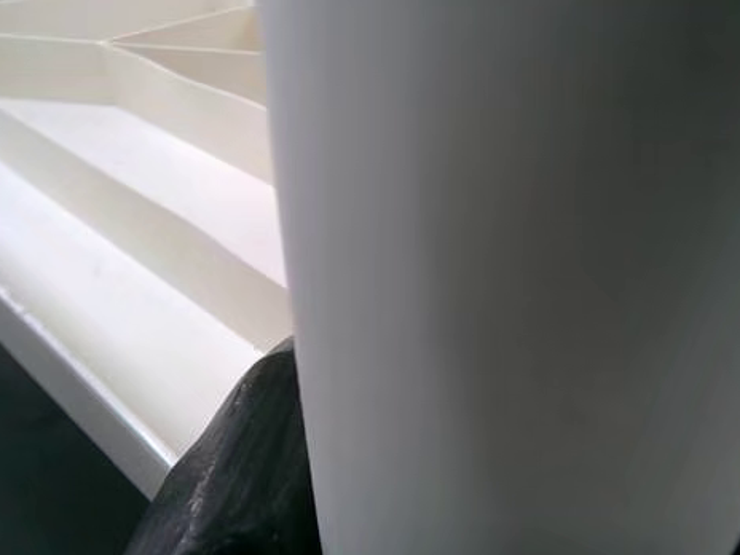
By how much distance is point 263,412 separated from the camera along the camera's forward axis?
0.213 ft

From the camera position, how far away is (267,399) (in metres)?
0.066

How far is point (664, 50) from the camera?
41 millimetres

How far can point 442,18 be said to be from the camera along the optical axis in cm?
4.3

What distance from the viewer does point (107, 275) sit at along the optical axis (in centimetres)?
19.7

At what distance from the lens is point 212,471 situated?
0.060 metres

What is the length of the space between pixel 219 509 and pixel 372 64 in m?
0.039

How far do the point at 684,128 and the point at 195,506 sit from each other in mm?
50

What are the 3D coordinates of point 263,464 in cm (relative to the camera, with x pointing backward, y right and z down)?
(-6.0, -1.0, 1.7)

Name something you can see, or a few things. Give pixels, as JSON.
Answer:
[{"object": "leg", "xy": [579, 271]}]

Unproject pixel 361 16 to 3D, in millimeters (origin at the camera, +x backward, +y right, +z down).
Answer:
(-46, -1, -19)

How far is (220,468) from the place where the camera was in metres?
0.060

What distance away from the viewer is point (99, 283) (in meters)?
0.194
